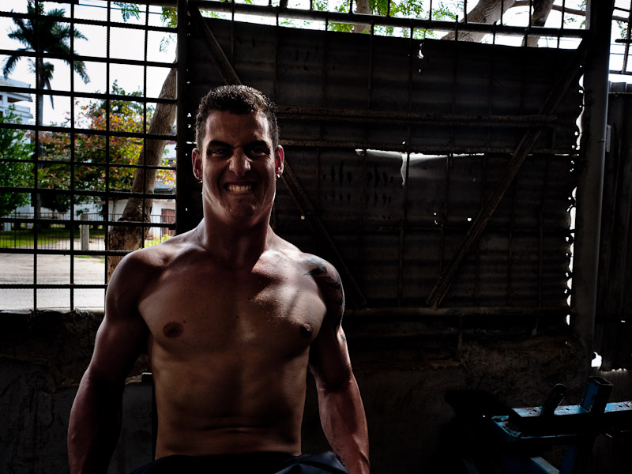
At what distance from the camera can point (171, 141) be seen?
3.17 m

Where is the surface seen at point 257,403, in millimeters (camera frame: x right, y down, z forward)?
(-233, 661, 1829)

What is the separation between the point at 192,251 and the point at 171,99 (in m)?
1.37

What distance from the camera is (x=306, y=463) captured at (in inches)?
65.9

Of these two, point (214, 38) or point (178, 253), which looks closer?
point (178, 253)

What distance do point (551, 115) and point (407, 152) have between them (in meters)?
1.05

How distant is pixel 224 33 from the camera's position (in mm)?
2870

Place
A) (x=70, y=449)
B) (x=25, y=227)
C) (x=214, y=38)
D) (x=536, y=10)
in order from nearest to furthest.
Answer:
1. (x=70, y=449)
2. (x=214, y=38)
3. (x=536, y=10)
4. (x=25, y=227)

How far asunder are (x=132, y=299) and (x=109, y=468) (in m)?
1.72

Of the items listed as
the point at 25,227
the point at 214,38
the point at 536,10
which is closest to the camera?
the point at 214,38

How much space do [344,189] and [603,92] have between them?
1.97 metres

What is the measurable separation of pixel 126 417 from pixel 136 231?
2268 millimetres

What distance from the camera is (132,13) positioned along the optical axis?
4300 mm

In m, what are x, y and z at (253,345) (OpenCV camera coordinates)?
(-0.25, 0.44, 1.85)

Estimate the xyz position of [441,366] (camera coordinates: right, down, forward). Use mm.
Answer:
(874, 906, 3168)

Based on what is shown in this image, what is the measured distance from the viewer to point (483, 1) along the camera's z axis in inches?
236

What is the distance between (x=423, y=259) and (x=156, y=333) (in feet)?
6.37

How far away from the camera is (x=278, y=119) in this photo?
294 cm

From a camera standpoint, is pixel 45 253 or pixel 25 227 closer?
pixel 45 253

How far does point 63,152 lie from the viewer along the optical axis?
17.9 metres

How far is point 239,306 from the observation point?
1895 millimetres

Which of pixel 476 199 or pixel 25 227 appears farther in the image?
pixel 25 227

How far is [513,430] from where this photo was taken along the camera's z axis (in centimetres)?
230
